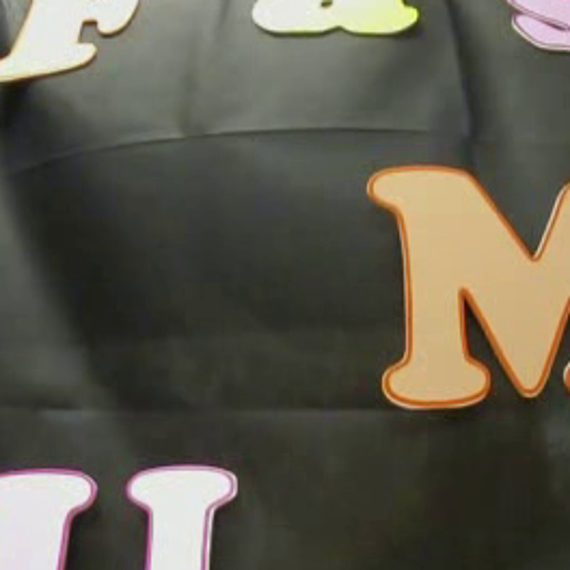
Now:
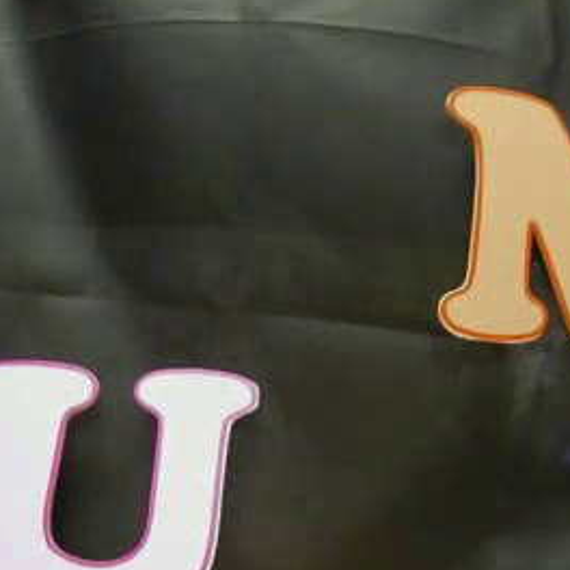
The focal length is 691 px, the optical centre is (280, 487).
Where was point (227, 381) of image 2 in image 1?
[207, 473]
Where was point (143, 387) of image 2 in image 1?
[134, 485]
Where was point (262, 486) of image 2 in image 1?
[247, 566]
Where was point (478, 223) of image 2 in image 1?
[411, 298]
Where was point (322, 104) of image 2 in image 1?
[261, 210]
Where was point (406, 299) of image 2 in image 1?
[354, 379]
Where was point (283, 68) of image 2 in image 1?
[224, 181]
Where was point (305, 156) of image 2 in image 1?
[251, 260]
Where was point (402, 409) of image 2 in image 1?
[368, 480]
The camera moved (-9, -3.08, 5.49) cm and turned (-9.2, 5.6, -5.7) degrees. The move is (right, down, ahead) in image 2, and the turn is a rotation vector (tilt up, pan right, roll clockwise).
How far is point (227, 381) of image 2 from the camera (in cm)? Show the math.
Match in image 1: (207, 473)
Lens distortion: too large to triangulate
Estimated depth ~ 65.3 cm
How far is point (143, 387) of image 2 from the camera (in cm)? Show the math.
Match in image 1: (134, 485)
Lens distortion: too large to triangulate
Estimated depth ~ 65.0 cm
